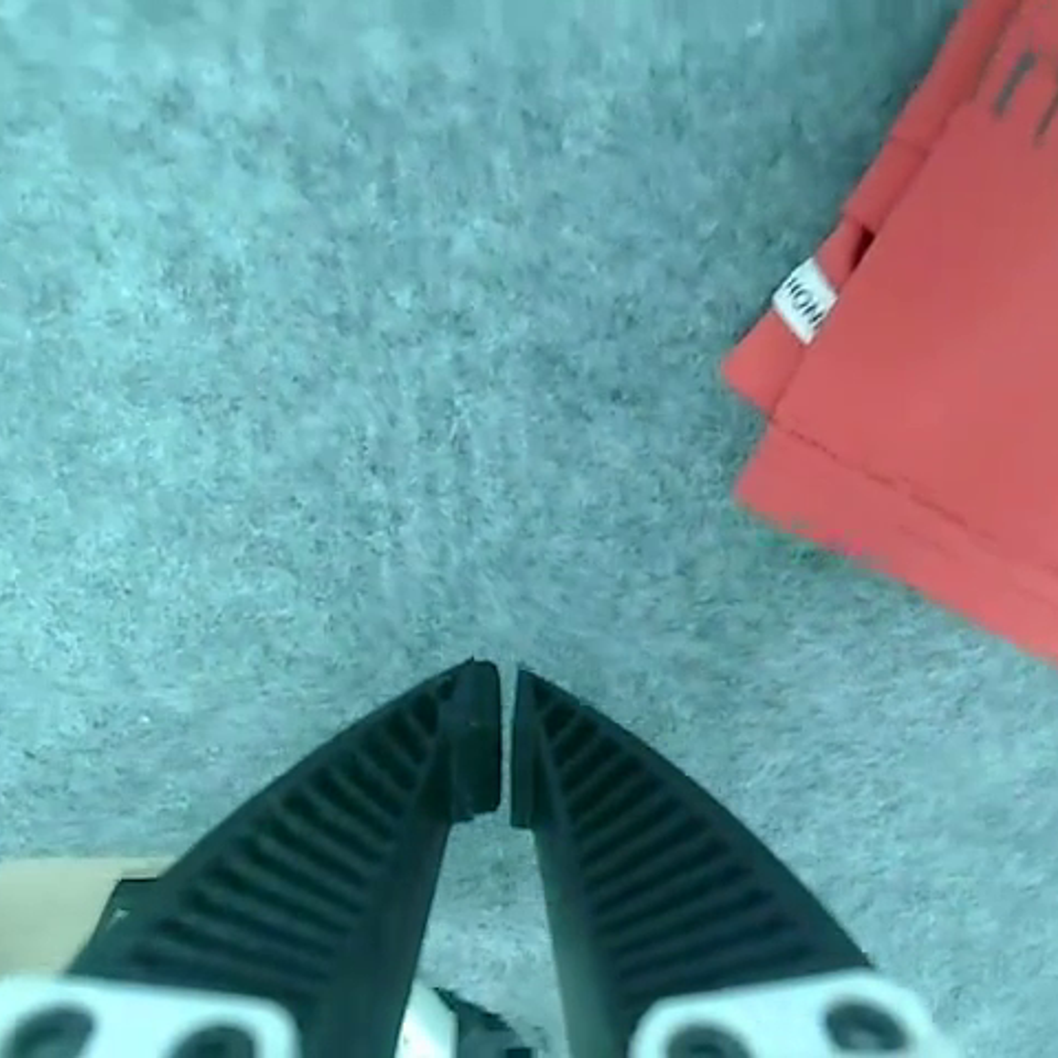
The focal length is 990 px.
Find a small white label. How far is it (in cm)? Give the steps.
Location: (807, 298)
Edges: (785, 323), (827, 281)
Size in pixels = sqrt((827 - 785)^2 + (323 - 281)^2) = 59 px
Physical size: about 1.1 cm
Distance = focal length * physical size / size in pixels = 990 * 1.1 / 59 = 18.5 cm
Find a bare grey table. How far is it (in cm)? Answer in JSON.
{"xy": [173, 331], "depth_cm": 21.4}
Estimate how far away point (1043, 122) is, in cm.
17.6
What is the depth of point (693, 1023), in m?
0.074
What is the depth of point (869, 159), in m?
0.202
